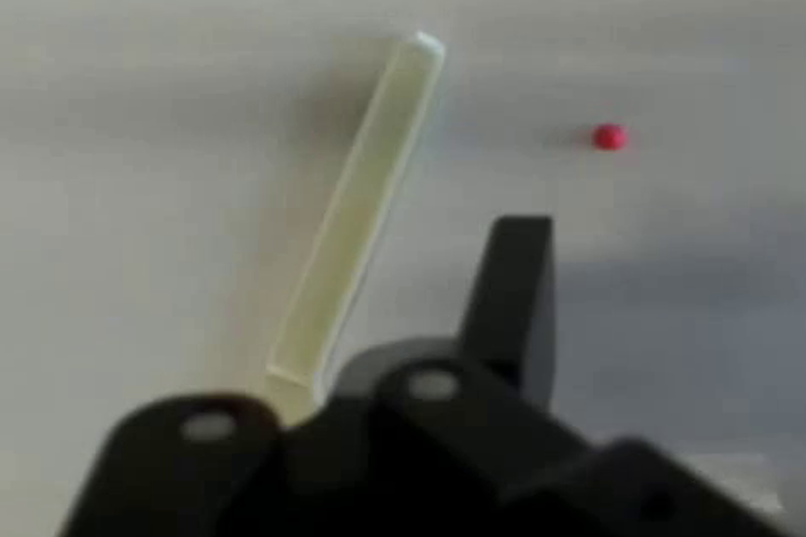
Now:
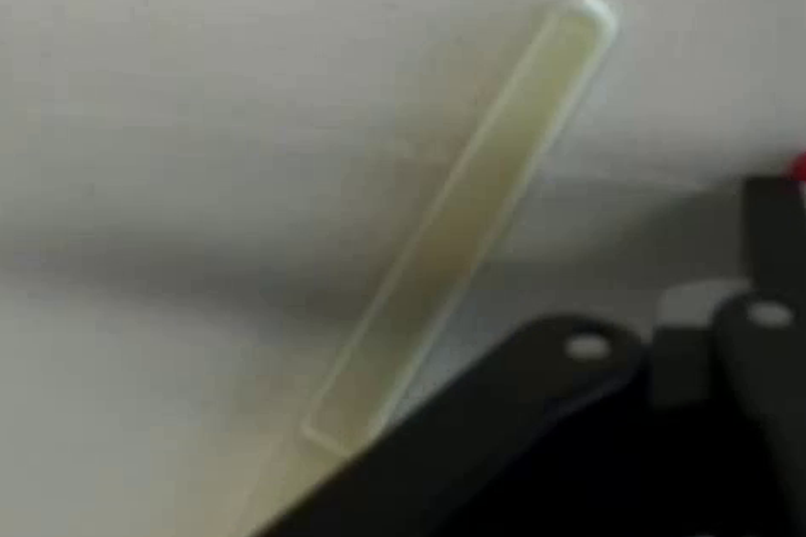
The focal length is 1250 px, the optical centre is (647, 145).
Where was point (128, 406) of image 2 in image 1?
[129, 367]
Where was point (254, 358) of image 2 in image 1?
[218, 322]
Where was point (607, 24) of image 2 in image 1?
[438, 52]
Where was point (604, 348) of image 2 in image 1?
on the gripper
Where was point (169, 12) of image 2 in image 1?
[108, 78]
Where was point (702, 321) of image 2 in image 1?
on the gripper
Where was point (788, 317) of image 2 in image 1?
on the gripper
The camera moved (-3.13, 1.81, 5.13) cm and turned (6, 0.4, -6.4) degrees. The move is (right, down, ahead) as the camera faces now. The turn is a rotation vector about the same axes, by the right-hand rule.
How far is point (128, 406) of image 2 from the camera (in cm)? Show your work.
In image 1: (129, 367)
Lens distortion: small
With the camera's turn undone = (129, 367) rotated by (-6, -0.4, 6.4) degrees = (78, 444)
Shift in x = 78 - 128 = -50 px
Pixels from centre = 78 - 647 = -569 px
Depth = (focal length × move right - pixels from centre × move ahead) / shift = (1250 × (-3.13) - (-569) × 5.13) / (-50) = (-3912.5 - (-2918.97)) / (-50) = -993.53 / (-50) = 19.9 cm
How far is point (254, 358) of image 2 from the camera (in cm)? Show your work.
In image 1: (218, 322)
Lens distortion: small
With the camera's turn undone = (218, 322) rotated by (-6, -0.4, 6.4) degrees = (175, 407)
Shift in x = 175 - 254 = -79 px
Pixels from centre = 175 - 647 = -472 px
Depth = (focal length × move right - pixels from centre × move ahead) / shift = (1250 × (-3.13) - (-472) × 5.13) / (-79) = (-3912.5 - (-2421.36)) / (-79) = -1491.14 / (-79) = 18.9 cm
